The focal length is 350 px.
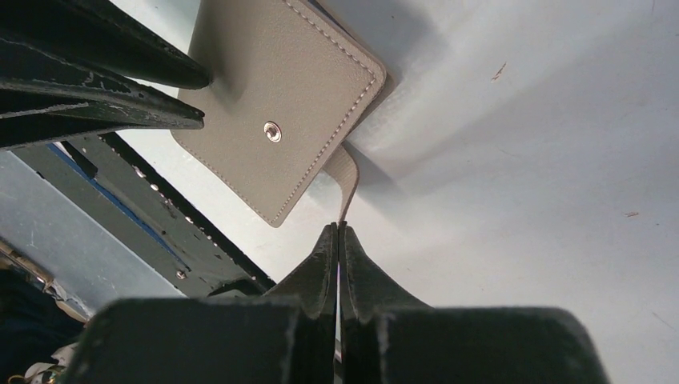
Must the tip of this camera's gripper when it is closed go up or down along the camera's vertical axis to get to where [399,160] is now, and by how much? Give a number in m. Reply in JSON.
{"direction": "up", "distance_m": 0.031}

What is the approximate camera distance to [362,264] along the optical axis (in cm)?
9.7

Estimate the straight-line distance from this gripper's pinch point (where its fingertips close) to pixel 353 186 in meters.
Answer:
0.030

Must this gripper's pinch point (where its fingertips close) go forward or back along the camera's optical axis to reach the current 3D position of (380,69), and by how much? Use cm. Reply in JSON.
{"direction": "back", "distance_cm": 3.8}

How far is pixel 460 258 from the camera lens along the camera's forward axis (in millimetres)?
178

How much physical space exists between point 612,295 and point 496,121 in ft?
0.339

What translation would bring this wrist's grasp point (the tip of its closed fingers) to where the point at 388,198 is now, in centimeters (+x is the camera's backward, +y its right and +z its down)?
(-2.1, 2.4, -1.4)

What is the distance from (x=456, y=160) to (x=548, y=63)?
4.8 centimetres

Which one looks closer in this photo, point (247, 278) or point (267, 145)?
point (267, 145)

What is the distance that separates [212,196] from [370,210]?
11.1 cm

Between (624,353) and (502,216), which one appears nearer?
(502,216)

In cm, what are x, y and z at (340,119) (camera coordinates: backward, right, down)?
(-12.7, -0.1, -2.7)

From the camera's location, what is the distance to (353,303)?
0.069 m

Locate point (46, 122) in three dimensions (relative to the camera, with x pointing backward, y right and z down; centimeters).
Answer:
(-12.6, -10.9, -2.6)

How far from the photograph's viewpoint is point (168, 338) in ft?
0.101

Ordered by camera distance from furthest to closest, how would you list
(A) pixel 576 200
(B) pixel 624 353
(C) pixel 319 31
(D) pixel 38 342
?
1. (D) pixel 38 342
2. (B) pixel 624 353
3. (A) pixel 576 200
4. (C) pixel 319 31

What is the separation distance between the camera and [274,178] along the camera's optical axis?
157 mm

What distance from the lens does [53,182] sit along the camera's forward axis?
0.300 meters

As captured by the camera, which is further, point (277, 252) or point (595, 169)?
point (277, 252)

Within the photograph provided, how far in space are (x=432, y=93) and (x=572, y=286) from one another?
116mm

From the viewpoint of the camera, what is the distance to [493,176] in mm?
142

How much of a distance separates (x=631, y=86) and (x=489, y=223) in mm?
74

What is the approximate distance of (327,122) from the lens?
130mm

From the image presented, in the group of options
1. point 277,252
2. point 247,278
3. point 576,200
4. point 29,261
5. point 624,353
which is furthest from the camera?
point 29,261

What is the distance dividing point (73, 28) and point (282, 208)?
9.9 centimetres

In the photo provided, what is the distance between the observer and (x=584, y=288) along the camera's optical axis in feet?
0.526

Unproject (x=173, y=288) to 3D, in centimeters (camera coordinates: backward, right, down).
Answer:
(-35.3, -17.4, 9.9)
